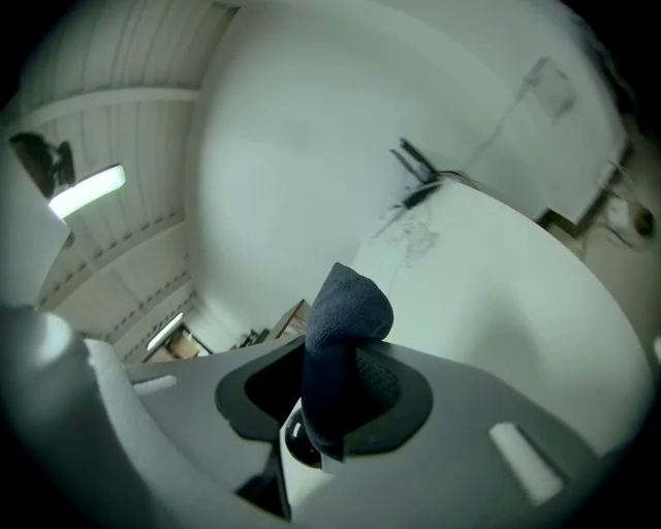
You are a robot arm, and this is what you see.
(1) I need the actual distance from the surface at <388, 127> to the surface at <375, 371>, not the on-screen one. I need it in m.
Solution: 0.923 meters
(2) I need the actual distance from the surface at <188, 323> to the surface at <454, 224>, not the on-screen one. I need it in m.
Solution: 5.335 meters
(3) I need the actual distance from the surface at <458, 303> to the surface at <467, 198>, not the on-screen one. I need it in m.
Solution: 0.285 meters
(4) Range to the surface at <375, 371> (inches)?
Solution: 2.7 inches
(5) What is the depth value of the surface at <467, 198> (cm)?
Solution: 28.9 centimeters
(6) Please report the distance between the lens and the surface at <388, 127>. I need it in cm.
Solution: 59.3 centimeters
